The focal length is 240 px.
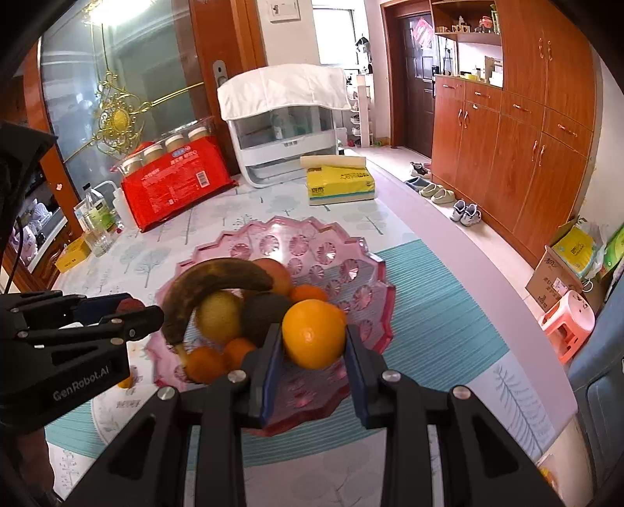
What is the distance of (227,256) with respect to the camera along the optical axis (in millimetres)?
324

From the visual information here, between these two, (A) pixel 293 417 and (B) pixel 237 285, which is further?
(B) pixel 237 285

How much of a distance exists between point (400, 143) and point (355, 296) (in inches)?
133.31

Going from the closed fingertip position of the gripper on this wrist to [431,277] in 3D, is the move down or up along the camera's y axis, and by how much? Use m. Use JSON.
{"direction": "up", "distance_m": 0.024}

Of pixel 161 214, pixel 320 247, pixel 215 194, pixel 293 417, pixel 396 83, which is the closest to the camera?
pixel 293 417

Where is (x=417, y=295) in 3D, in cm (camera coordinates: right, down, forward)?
(13.8, 3.6, 29.1)

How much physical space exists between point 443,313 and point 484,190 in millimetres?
1748

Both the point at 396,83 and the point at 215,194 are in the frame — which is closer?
the point at 215,194

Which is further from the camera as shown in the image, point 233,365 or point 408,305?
point 408,305

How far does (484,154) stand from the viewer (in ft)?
4.155

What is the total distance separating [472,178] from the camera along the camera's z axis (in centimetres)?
148.4

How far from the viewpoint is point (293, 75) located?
40.7 centimetres

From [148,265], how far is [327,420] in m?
0.448

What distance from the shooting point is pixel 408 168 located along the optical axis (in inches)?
91.80

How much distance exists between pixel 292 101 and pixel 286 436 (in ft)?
1.857

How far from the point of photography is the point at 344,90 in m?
0.441

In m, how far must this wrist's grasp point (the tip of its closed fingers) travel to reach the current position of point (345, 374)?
0.082

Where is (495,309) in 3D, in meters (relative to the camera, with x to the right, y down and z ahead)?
(0.249, 0.057, 0.252)

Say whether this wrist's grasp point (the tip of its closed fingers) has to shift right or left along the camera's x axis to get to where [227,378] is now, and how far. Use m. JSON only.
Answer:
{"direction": "left", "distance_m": 0.032}

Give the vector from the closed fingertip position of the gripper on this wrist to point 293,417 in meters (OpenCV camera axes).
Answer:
(-0.016, 0.073, 0.021)

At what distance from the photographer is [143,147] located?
46.6cm

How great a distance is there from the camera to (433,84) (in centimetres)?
181.6

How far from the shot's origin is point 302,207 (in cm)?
47.9

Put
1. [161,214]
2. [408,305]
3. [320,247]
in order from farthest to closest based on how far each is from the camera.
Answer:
[161,214] → [320,247] → [408,305]

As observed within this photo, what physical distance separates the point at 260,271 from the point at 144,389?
237mm

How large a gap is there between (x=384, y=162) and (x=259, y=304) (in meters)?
2.720

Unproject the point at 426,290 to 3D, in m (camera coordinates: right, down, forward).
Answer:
(0.153, 0.030, 0.296)
